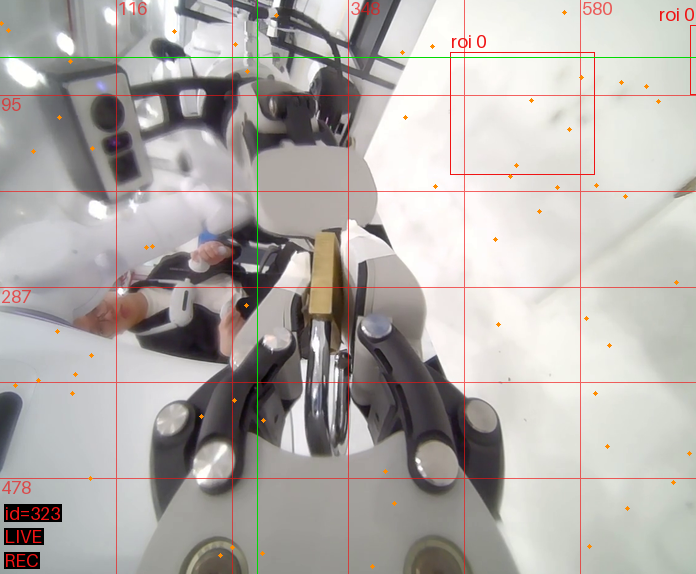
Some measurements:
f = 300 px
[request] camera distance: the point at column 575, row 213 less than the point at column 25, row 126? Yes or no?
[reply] Yes
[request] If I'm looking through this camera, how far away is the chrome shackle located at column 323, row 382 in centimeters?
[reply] 9.3 cm
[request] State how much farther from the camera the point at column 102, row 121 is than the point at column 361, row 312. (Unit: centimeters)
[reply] 4.2 cm
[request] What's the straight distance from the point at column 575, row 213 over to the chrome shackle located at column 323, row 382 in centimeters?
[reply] 23.0 cm
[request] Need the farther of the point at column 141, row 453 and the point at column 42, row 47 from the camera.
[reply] The point at column 42, row 47
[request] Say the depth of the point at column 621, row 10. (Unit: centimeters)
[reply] 18.0 cm
